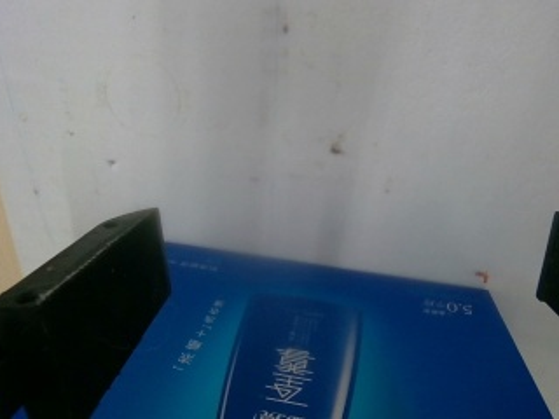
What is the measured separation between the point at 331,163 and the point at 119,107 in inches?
5.62

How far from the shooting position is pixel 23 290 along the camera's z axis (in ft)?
0.214

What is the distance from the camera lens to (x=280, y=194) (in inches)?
10.13

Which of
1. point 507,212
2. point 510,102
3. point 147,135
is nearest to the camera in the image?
point 510,102

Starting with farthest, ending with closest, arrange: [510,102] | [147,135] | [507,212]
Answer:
1. [147,135]
2. [507,212]
3. [510,102]

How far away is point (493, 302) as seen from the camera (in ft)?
0.788

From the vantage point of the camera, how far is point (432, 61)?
0.680 feet

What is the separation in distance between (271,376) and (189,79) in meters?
0.178

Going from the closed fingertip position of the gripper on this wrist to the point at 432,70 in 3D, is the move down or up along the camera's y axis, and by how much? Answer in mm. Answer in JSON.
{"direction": "up", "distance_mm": 86}

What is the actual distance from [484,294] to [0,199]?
14.79 inches

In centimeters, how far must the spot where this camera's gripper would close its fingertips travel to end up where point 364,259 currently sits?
16.1

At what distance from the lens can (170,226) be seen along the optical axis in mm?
284

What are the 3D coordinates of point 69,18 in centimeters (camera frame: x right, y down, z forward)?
(-12.7, -11.6, 24.0)

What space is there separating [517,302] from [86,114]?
0.325 metres

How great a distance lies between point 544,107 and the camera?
20.4 centimetres

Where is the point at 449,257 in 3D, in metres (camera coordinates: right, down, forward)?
(0.118, 0.033, 0.251)

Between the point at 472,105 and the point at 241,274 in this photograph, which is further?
the point at 241,274

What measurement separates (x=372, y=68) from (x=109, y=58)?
0.535 feet

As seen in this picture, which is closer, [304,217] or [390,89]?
[390,89]

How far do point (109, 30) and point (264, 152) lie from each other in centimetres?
11.9

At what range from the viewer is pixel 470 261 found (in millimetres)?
249

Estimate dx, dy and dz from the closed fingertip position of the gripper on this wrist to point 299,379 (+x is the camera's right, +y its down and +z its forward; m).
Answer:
(-0.011, 0.073, 0.066)

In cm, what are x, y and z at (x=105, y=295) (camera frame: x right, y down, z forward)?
(-3.3, 1.7, 7.6)

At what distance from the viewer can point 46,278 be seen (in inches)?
2.68

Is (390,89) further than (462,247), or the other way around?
(462,247)

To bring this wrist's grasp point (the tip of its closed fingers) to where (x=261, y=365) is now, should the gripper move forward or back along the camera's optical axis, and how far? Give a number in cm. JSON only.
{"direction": "forward", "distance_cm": 7.2}

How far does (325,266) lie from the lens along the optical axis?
0.272 metres
